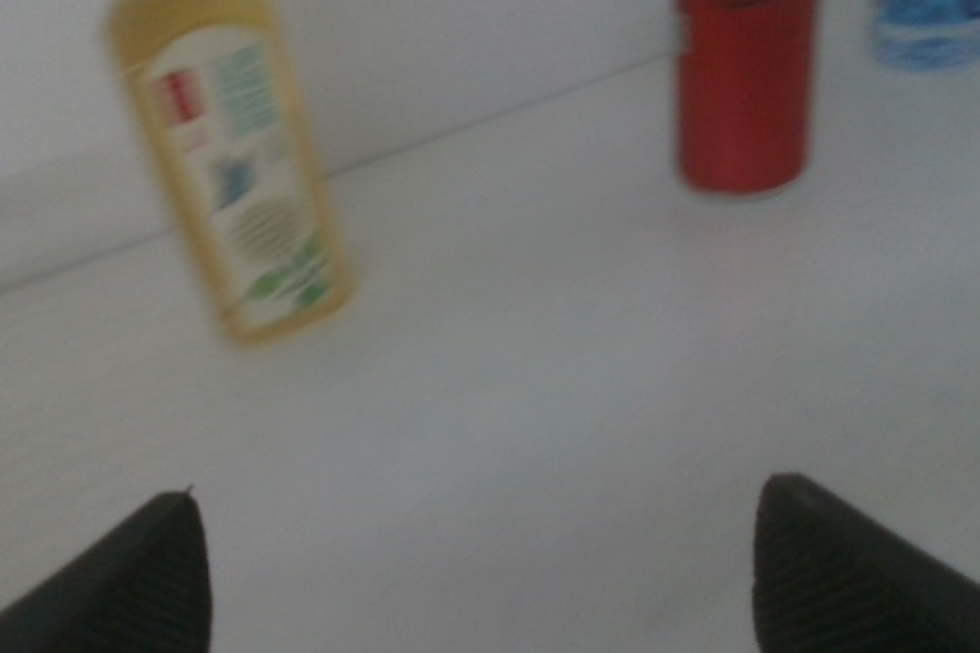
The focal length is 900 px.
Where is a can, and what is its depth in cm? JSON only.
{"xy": [742, 74], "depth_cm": 34.6}
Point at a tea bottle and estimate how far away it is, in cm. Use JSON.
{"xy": [227, 153], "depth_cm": 33.6}
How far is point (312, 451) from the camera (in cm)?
33.3
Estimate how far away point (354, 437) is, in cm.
33.5
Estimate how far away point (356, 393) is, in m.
0.358
